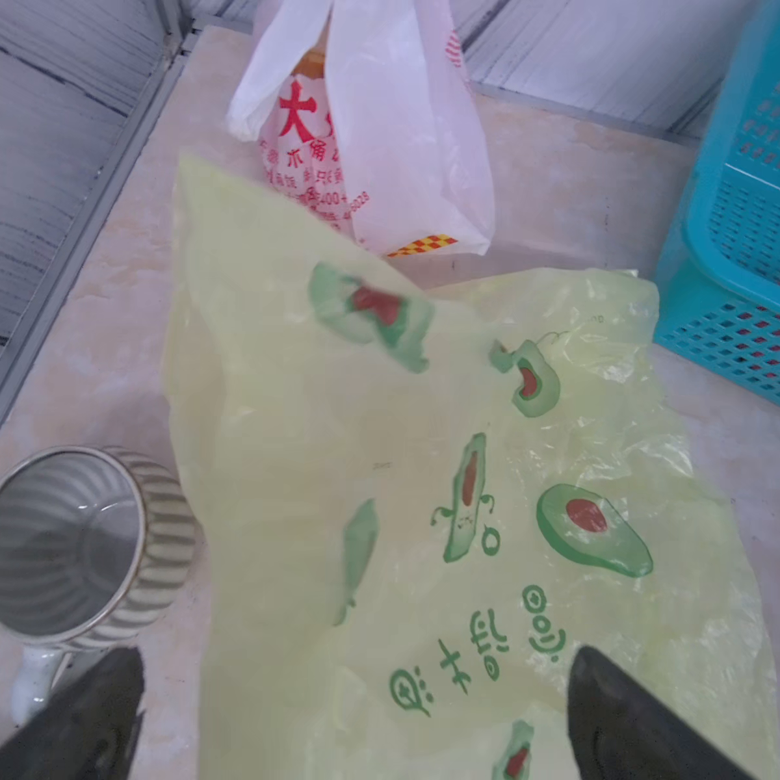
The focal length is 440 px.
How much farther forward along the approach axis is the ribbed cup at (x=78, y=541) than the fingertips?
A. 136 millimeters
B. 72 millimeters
A
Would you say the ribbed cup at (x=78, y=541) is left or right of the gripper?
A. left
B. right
A
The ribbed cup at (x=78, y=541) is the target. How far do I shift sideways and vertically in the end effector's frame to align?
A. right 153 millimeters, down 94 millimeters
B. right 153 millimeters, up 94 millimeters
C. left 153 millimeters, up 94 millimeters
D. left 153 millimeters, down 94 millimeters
D
